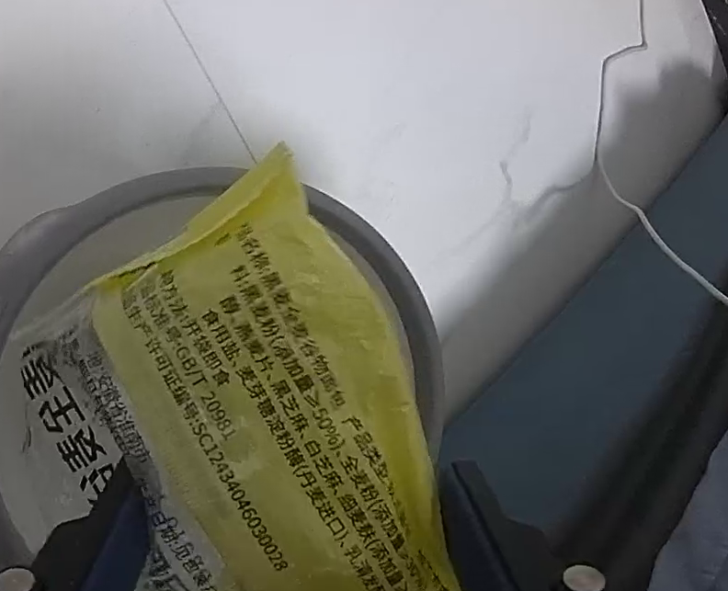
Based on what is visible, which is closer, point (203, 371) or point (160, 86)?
point (203, 371)

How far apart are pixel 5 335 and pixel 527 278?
1.932ft

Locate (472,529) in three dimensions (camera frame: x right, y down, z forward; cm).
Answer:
(2.0, 4.0, 9.0)

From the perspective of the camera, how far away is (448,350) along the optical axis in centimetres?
58.6

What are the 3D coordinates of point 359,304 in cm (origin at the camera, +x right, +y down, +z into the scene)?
(-0.1, 0.2, 10.5)

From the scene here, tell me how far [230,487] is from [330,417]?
0.023 m

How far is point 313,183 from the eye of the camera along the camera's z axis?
0.491 m

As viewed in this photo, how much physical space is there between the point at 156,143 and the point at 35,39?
13.2 centimetres

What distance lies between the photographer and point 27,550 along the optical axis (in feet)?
0.542

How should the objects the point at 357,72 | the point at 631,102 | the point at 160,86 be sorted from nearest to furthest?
1. the point at 160,86
2. the point at 357,72
3. the point at 631,102

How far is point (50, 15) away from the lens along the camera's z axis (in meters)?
0.350

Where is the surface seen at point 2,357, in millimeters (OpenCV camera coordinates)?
(-121, 20, 162)

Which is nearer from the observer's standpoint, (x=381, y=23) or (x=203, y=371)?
(x=203, y=371)

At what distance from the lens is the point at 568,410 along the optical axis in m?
0.479

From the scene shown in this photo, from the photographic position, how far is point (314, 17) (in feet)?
1.586

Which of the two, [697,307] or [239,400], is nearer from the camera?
[239,400]

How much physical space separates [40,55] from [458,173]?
0.417m

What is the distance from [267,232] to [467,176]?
520 millimetres

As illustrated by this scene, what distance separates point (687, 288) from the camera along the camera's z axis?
536 mm

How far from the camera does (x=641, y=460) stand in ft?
1.255

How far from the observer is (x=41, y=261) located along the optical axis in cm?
16.6

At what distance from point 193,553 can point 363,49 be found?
19.98 inches

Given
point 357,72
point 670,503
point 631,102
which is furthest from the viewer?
point 631,102
